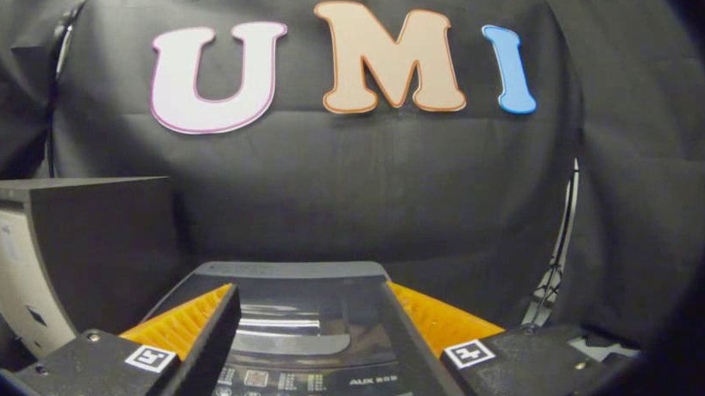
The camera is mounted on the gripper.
what depth is the spot at (354,291) at -> 17.1 inches from the camera.
What's the camera depth reading for the spot at (488,280)? -> I'd say 26.3 inches.
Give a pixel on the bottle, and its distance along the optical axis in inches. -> I can't spot any bottle.
Can you see the small grey washing machine? -> yes
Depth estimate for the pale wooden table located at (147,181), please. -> There isn't a pale wooden table in this view.
